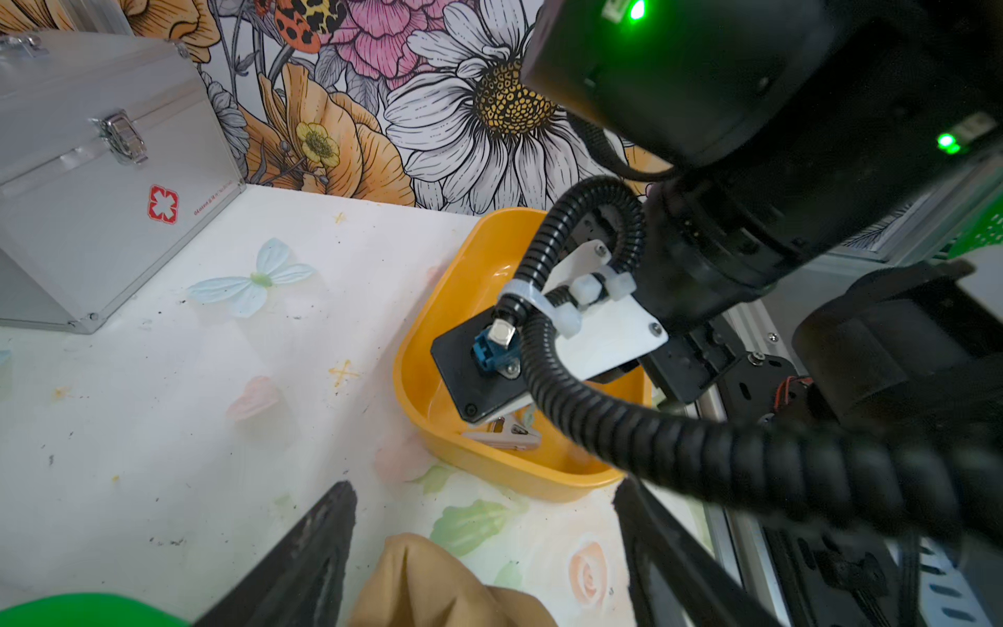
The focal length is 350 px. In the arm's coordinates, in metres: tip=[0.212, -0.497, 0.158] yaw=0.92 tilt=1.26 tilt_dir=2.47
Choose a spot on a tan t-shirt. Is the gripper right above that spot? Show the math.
Tan t-shirt: at (434, 587)
Going straight down, the gripper lands at: (475, 597)
Offset right in the image: about -0.016 m
Offset up in the image: about -0.014 m (measured parallel to the ground, though from here the point appears above the landing spot)
Image right, in the arm's axes = (cos(yaw), sin(yaw)) = (cos(0.92), sin(0.92)) = (0.606, 0.796)
Image up, in the arm's axes = (-sin(yaw), cos(yaw)) = (-0.796, 0.606)
Move = offset right * image right + offset up * image up = -0.016 * (0.606, 0.796) + (-0.014) * (-0.796, 0.606) = (0.001, -0.021) m
New position = tip + move = (0.212, -0.497) + (0.001, -0.021) = (0.213, -0.518) m
Distance to move = sqrt(0.001^2 + (-0.021)^2) = 0.021 m
Lined up (within 0.02 m)? 0.021 >= 0.02, so no
